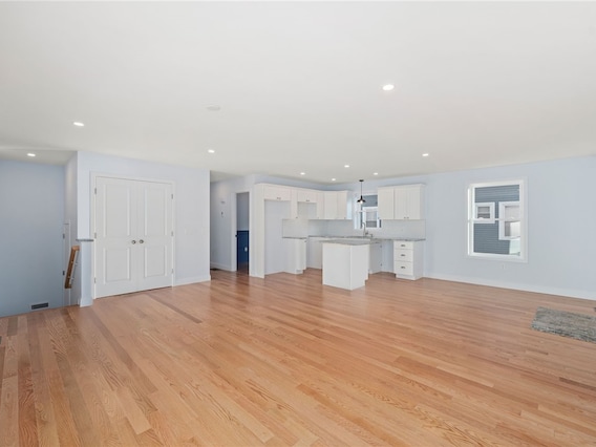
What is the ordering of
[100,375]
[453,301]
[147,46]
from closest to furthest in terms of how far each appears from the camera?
1. [147,46]
2. [100,375]
3. [453,301]

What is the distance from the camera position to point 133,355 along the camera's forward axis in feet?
9.58

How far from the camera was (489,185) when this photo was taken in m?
6.18

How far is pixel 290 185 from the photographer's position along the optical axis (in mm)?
8113

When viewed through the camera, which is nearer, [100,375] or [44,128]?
[100,375]

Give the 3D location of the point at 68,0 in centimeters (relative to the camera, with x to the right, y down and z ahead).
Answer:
(-122, -119, 158)

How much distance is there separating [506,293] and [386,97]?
15.6 feet

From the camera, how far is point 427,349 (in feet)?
9.84

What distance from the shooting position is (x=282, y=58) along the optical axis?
212 cm

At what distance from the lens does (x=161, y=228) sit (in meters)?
5.88

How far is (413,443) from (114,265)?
5.38 metres

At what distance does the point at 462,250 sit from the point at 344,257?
2762mm

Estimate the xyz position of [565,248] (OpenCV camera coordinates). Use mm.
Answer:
(4842, 447, 5261)

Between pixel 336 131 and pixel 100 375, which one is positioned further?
pixel 336 131

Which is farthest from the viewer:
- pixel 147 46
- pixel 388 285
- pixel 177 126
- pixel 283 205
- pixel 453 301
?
pixel 283 205

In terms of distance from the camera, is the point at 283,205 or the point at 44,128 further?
the point at 283,205

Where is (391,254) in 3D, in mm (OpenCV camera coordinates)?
(2447, 806, 7621)

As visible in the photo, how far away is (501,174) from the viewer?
5936 mm

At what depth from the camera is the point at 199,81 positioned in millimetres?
2481

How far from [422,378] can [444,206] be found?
513cm

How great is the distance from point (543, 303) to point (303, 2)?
5596 mm

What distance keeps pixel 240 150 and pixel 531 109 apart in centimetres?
380

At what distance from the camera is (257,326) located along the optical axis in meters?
3.68
